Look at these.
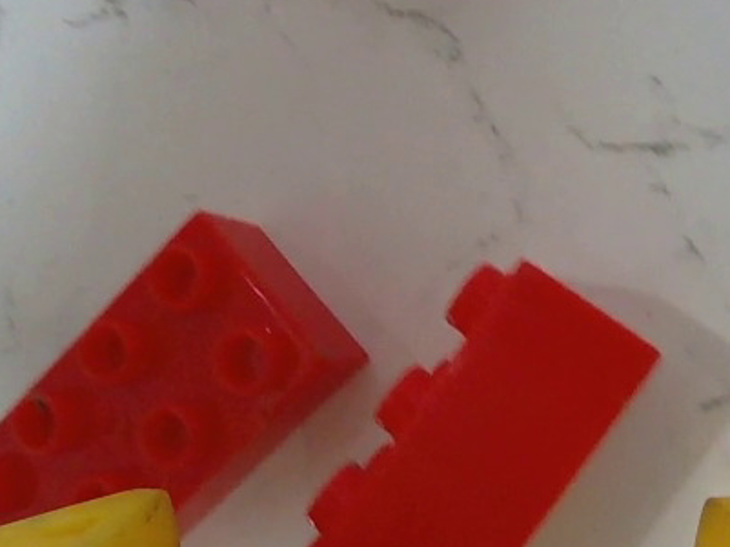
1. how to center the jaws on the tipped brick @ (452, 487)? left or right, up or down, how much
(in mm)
2 mm to the right, 13 mm up
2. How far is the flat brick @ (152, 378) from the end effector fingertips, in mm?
around 47 mm
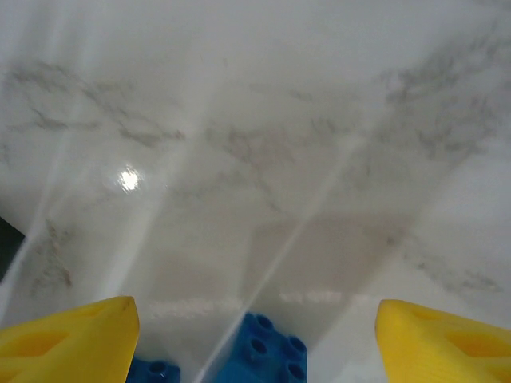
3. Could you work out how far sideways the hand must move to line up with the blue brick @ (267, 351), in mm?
4 mm to the right
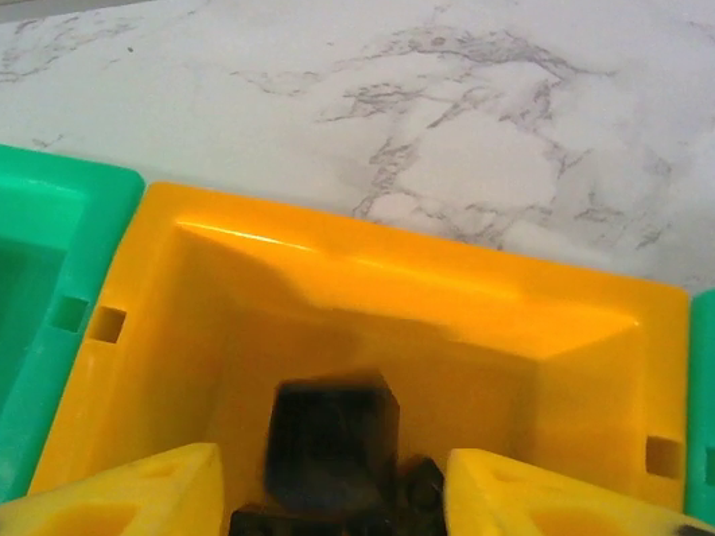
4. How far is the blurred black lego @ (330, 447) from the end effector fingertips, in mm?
around 45 mm
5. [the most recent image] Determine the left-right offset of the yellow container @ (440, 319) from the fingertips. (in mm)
27 mm to the right
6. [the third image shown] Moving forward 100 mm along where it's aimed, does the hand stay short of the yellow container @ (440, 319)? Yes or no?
no
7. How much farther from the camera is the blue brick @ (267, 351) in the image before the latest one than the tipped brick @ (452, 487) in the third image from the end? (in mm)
32 mm
